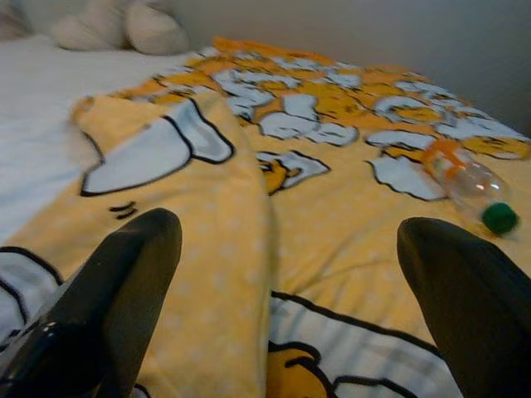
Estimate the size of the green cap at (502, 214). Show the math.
Real size ≈ 2.9 cm
Endpoints: (489, 228), (510, 207)
Size in the image = √((510 - 489)² + (228 - 207)²) = 30 px
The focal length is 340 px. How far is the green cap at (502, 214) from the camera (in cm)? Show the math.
Depth = focal length · real size / size in the image = 340 · 2.9 / 30 = 32.9 cm
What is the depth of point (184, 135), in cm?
36.1
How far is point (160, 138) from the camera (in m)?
0.353
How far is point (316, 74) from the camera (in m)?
0.995
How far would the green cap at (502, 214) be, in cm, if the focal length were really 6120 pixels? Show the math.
Depth = focal length · real size / size in the image = 6120 · 2.9 / 30 = 591.6 cm
